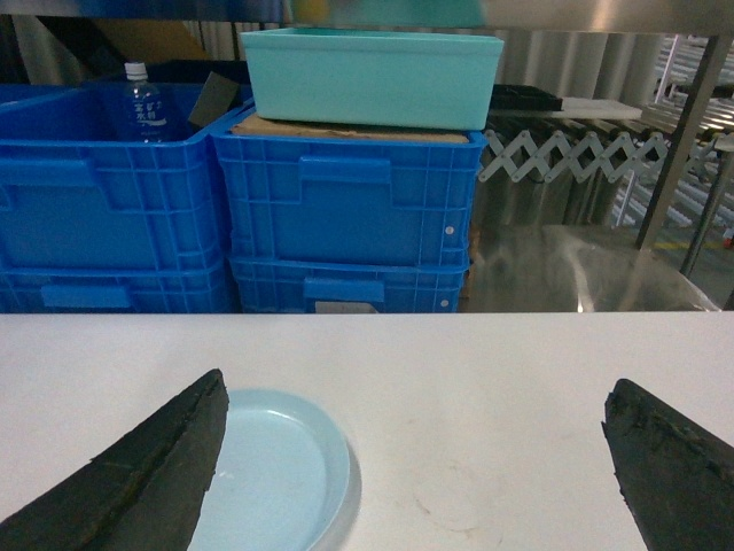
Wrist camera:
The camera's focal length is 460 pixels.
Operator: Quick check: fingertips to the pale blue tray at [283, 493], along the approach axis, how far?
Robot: approx. 0.149 m
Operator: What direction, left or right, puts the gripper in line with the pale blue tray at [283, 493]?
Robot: left
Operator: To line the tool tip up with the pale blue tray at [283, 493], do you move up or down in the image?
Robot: down
